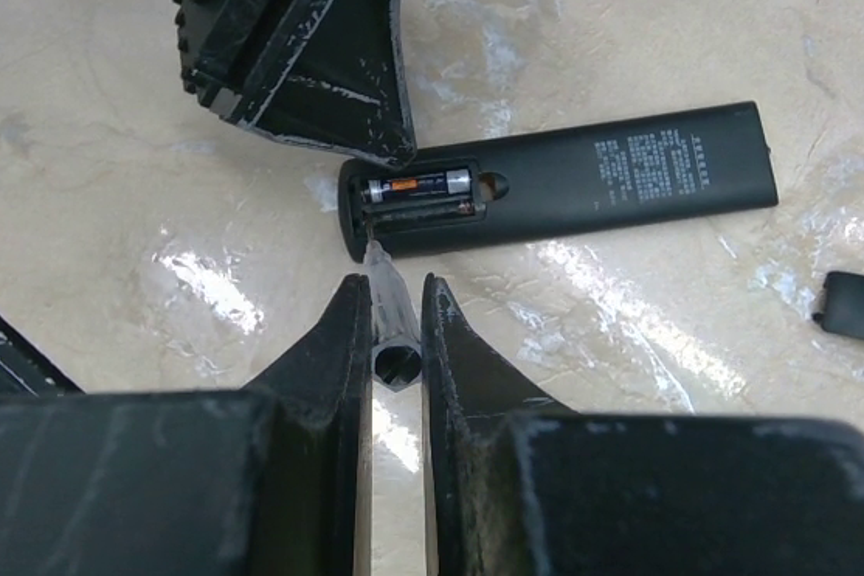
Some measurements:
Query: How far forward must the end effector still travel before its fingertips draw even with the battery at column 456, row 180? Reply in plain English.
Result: Only counting the approach direction, the battery at column 456, row 180 is forward of the fingertip plane by 9.5 centimeters.
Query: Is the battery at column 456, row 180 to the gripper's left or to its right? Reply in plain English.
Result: In the photo, the battery at column 456, row 180 is found to the right of the gripper.
